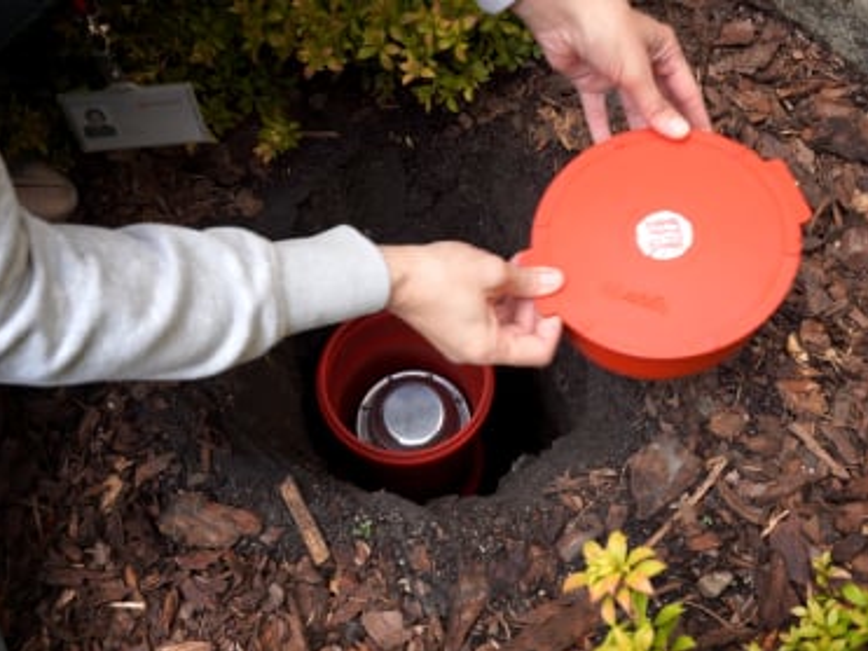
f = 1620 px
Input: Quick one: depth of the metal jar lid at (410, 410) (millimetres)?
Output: It's 1346 millimetres away.
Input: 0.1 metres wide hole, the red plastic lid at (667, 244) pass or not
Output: No.
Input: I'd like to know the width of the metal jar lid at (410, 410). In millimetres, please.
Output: Roughly 93 millimetres.
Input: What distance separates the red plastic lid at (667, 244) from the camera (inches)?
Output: Approximately 37.4 inches.
